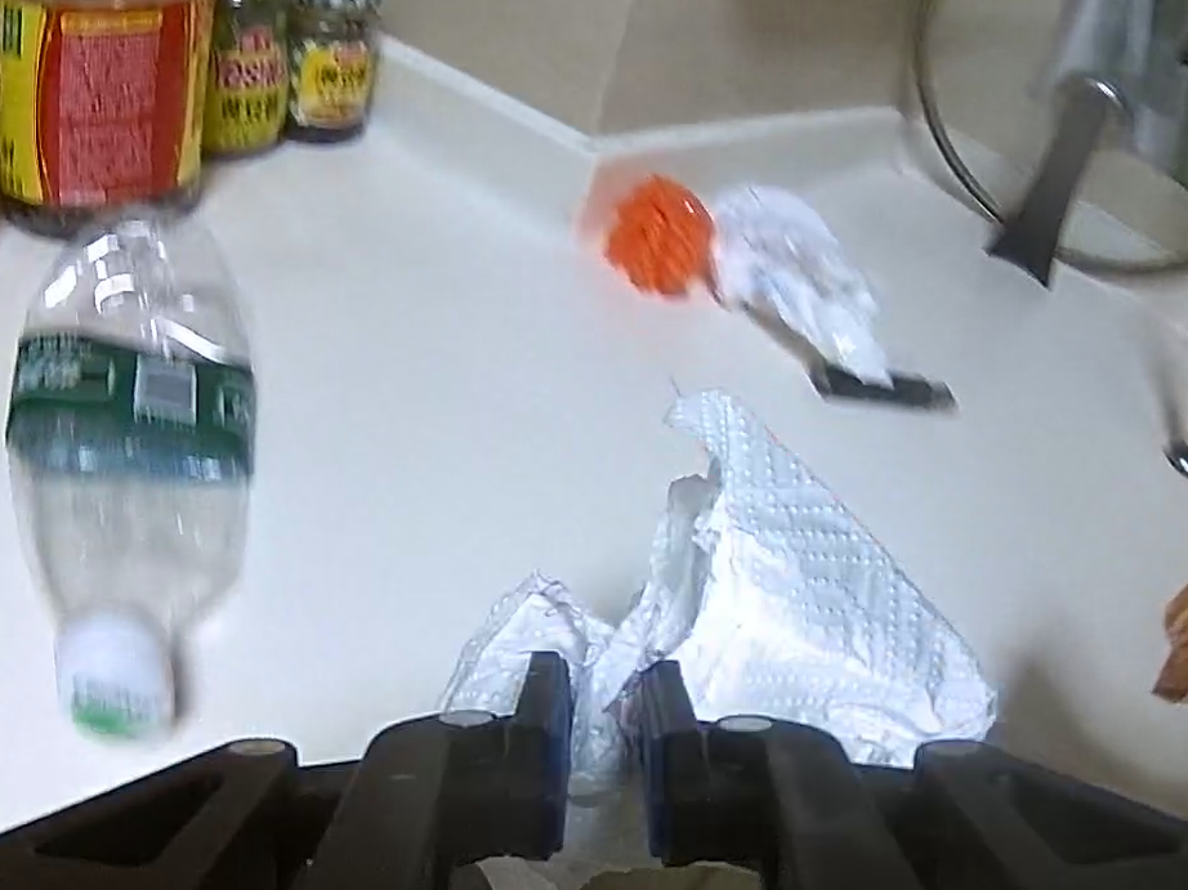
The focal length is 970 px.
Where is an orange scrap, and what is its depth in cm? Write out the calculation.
Pixel: (660, 236)
Endpoints: (652, 291), (668, 178)
Size in pixels = √((668 - 652)² + (291 - 178)²) = 114 px
Physical size ≈ 6.3 cm
Distance = focal length × physical size / size in pixels = 970 × 6.3 / 114 = 53.6 cm
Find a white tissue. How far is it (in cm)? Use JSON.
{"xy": [775, 254], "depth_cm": 49.1}
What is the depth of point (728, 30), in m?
0.542
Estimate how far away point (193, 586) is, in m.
0.276
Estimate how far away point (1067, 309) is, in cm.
67.8
